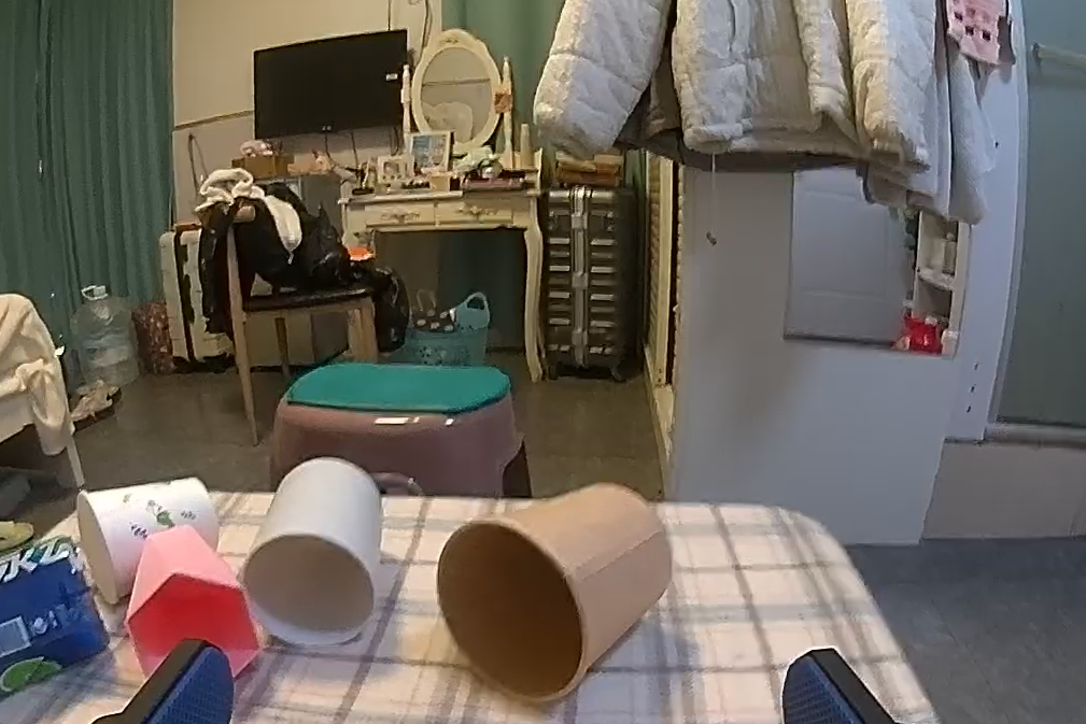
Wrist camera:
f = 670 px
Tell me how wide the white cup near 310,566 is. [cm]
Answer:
6.4 cm or so.
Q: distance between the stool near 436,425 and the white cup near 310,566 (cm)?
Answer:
The distance is about 48.7 cm.
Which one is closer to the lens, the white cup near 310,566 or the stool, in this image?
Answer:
Looks like the white cup.
